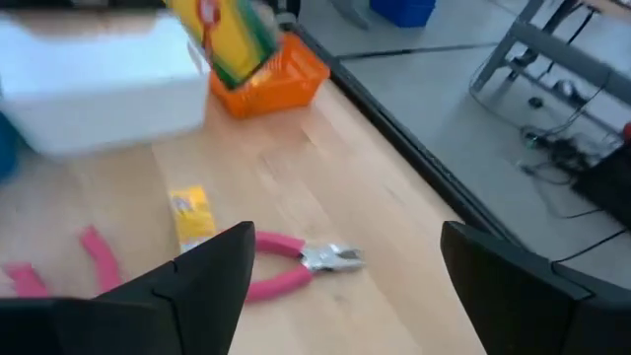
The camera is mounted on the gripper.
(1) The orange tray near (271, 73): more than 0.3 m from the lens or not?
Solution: Yes
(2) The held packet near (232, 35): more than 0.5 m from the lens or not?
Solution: No
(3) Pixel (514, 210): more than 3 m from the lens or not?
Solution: No
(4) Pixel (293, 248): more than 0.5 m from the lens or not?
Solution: No
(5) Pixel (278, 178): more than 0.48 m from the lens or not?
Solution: No
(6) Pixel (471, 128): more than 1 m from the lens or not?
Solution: Yes
